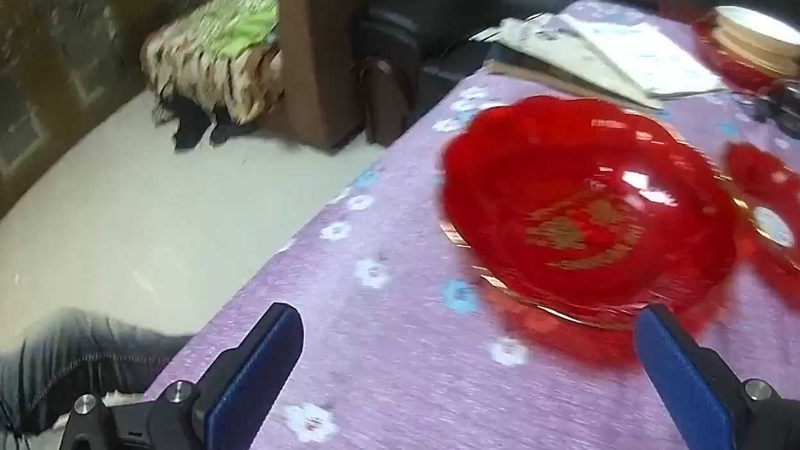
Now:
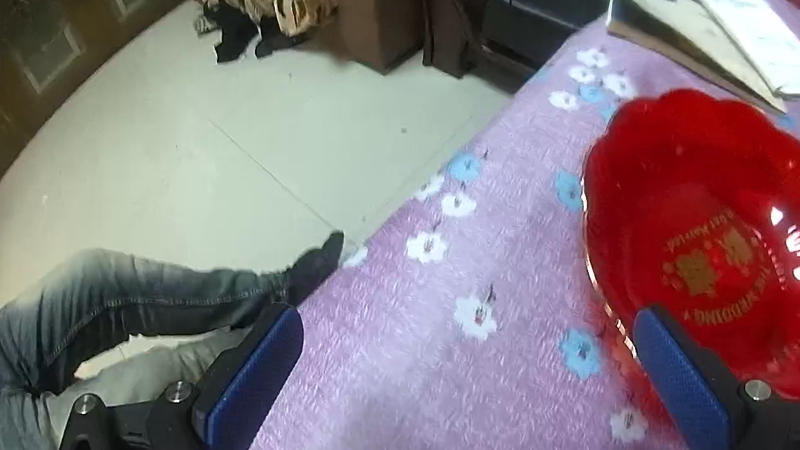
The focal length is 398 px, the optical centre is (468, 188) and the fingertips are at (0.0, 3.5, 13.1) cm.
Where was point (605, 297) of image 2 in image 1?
[473, 254]
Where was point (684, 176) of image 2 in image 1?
[545, 164]
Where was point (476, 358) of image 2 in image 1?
[372, 302]
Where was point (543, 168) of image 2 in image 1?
[426, 171]
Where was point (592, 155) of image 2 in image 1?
[447, 148]
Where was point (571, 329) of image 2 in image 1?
[449, 279]
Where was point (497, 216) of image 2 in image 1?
[388, 206]
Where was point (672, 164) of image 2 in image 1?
[531, 154]
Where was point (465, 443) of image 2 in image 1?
[366, 369]
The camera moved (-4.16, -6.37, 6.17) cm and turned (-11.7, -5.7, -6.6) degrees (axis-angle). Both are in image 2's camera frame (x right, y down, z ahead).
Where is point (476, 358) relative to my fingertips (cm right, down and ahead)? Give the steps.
In image 1: (372, 302)
Lens distortion: small
Corrected for the turn = (372, 302) rotated by (11.7, 5.7, 6.6) degrees = (408, 208)
Disparity in y = 208 − 358 = -150 px
Pixels from centre = 208 − 188 = 20 px
Depth = (focal length × move down − pixels from centre × move ahead) ÷ disparity = (398 × (-6.37) − 20 × 6.17) ÷ (-150) = (-2535.26 − 123.4) ÷ (-150) = -2658.66 ÷ (-150) = 17.7 cm
Right of the camera ≈ 0.4 cm
Down from the camera ≈ 8.0 cm
Offset = (right, down, depth) − fingertips = (0.4, 8.0, 17.7) − (0.0, 3.5, 13.1) = (0.4, 4.5, 4.6) cm
Between the fingers? no
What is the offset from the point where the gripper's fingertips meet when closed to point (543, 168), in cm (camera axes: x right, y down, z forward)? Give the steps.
In image 1: (426, 171)
Lens distortion: small
Corrected for the turn = (426, 171) rotated by (11.7, 5.7, 6.6) degrees = (472, 86)
Disparity in y = 86 − 168 = -82 px
Pixels from centre = 86 − 188 = -102 px
Depth = (focal length × move down − pixels from centre × move ahead) ÷ disparity = (398 × (-6.37) − (-102) × 6.17) ÷ (-82) = (-2535.26 − (-629.34)) ÷ (-82) = -1905.92 ÷ (-82) = 23.2 cm
Right of the camera = (x − centre x) × depth ÷ focal length = (543 − 468) × 23.2 ÷ 398 = 4.4 cm
Down from the camera = (y − centre y) × depth ÷ focal length = (168 − 188) × 23.2 ÷ 398 = -1.2 cm
Offset = (right, down, depth) − fingertips = (4.4, -1.2, 23.2) − (0.0, 3.5, 13.1) = (4.4, -4.7, 10.1) cm
Between the fingers? no
